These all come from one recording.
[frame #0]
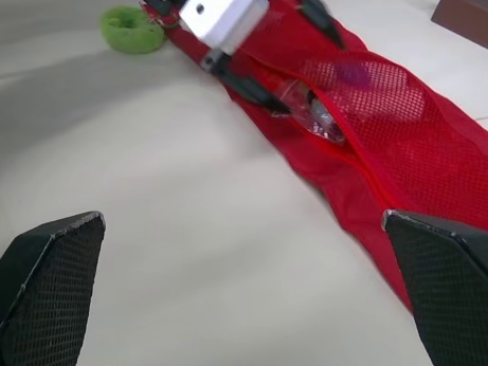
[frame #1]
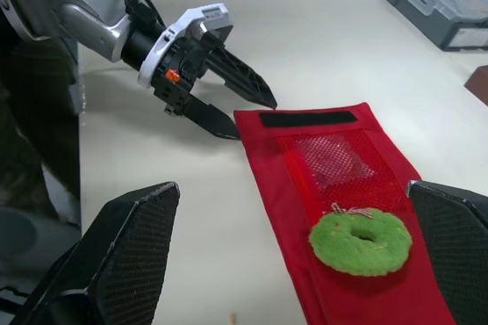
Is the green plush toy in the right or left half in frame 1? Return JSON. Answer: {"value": "right"}
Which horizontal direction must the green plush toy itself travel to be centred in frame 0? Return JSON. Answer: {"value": "right"}
